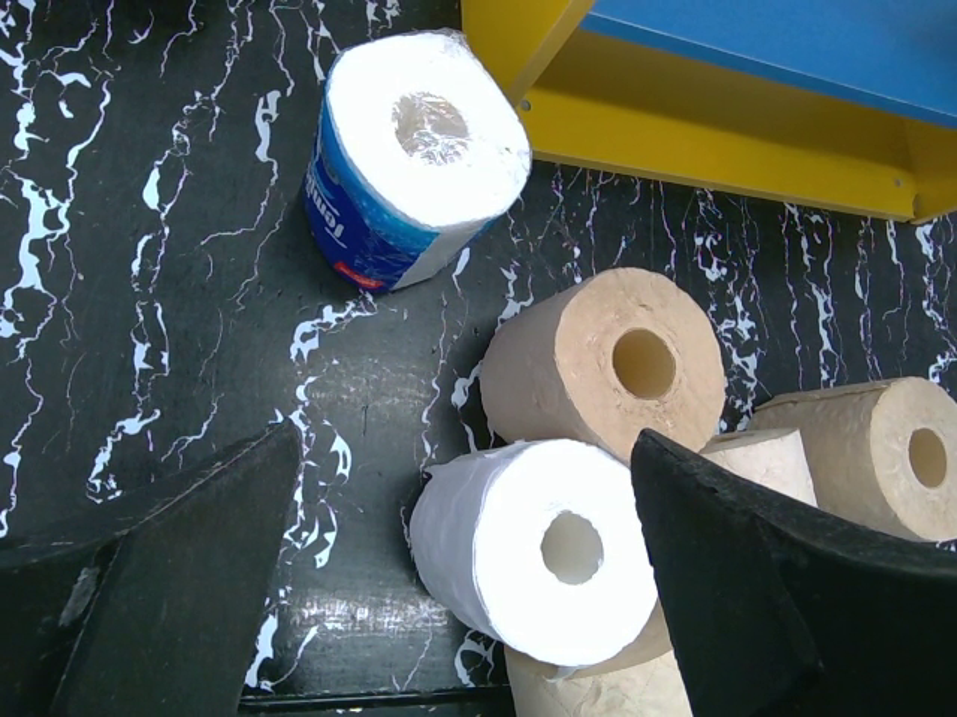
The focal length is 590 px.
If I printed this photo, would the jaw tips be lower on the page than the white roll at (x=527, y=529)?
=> No.
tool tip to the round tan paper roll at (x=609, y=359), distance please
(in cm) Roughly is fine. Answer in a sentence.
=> From the fingertips, the distance to the round tan paper roll at (x=609, y=359) comes to 18 centimetres.
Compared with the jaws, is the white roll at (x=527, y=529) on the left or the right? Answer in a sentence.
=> With respect to the fingers, the white roll at (x=527, y=529) is located on the right.
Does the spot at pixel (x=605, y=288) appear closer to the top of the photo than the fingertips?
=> Yes.
